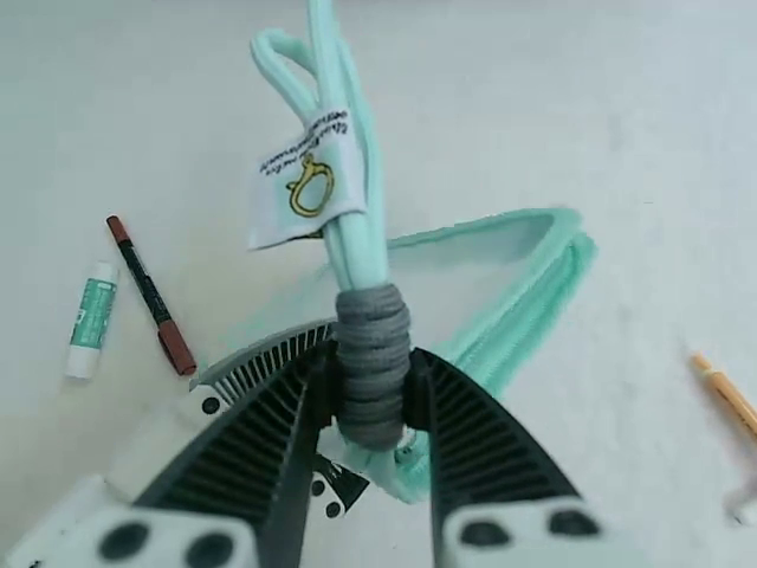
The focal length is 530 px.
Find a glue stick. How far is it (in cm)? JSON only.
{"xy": [90, 317], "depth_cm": 35.4}
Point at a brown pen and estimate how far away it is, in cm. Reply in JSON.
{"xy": [148, 290], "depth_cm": 36.2}
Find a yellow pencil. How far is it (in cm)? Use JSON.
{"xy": [724, 401], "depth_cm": 31.0}
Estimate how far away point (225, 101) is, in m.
0.40
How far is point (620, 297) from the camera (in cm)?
32.8
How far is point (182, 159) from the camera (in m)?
0.39
